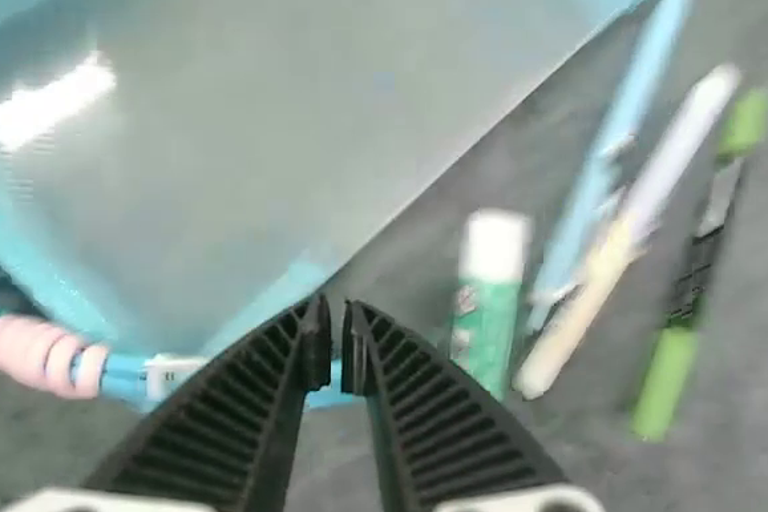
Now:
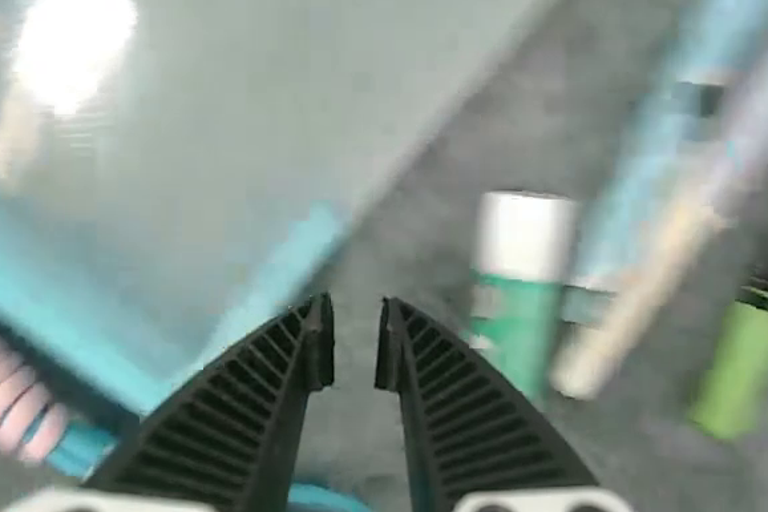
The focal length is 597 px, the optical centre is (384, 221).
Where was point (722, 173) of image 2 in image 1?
[637, 214]
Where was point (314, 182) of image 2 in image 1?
[334, 202]
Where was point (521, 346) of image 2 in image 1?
[494, 338]
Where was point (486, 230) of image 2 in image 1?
[465, 249]
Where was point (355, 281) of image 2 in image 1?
[360, 285]
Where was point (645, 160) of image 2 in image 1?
[582, 201]
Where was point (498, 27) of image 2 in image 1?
[477, 96]
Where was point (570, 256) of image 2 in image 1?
[528, 274]
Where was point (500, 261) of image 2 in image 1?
[477, 270]
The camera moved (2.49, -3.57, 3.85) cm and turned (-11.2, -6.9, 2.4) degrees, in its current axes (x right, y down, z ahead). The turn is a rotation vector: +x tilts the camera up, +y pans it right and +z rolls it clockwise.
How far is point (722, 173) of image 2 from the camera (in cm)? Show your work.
Same point in image 1: (637, 214)
Lens distortion: small
With the camera's turn undone = (637, 214) rotated by (11.2, 6.9, -2.4) degrees = (731, 78)
Parallax in y = 78 - 173 = -95 px
Pixels from centre = 78 - 221 = -143 px
Depth = (focal length * move down - pixels from centre * move ahead) / parallax = (597 * (-3.57) - (-143) * 3.85) / (-95) = (-2131.29 - (-550.55)) / (-95) = -1580.74 / (-95) = 16.6 cm
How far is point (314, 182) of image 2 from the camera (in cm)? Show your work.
Same point in image 1: (334, 202)
Lens distortion: small
With the camera's turn undone = (334, 202) rotated by (11.2, 6.9, -2.4) degrees = (403, 84)
Parallax in y = 84 - 182 = -98 px
Pixels from centre = 84 - 221 = -137 px
Depth = (focal length * move down - pixels from centre * move ahead) / parallax = (597 * (-3.57) - (-137) * 3.85) / (-98) = (-2131.29 - (-527.45)) / (-98) = -1603.84 / (-98) = 16.4 cm
